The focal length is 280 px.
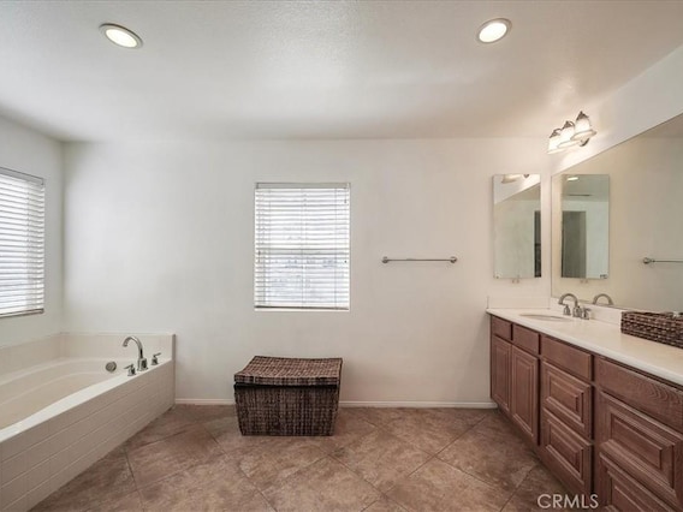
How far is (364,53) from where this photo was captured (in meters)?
1.45

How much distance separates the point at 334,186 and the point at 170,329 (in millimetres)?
2000

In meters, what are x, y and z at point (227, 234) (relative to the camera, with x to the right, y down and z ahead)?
(-1.03, -0.20, 2.62)

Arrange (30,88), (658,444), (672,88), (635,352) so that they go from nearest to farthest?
(658,444)
(635,352)
(672,88)
(30,88)

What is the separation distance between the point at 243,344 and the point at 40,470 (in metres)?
1.28

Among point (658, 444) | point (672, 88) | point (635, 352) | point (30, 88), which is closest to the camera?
point (658, 444)

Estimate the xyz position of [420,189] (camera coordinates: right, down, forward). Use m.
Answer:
(0.72, -0.61, 2.46)

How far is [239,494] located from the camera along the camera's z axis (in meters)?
1.56

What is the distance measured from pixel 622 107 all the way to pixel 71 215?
14.6 feet

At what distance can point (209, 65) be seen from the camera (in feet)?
5.29

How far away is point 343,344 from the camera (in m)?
2.50

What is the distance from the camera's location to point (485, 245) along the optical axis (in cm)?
240

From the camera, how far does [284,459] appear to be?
6.00 ft

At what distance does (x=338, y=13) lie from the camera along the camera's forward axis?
4.03 feet

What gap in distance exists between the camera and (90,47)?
1.51 meters

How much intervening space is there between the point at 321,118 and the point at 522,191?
6.00 feet

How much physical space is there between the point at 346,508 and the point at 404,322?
4.45ft

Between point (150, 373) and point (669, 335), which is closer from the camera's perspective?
point (669, 335)

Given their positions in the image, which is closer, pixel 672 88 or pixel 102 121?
pixel 672 88

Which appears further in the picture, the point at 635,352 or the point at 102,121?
the point at 102,121

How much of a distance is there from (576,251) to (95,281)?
13.6 ft

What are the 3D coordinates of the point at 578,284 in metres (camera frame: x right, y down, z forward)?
(1.85, 0.22, 2.03)

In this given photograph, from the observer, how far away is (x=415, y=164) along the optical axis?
2464 millimetres
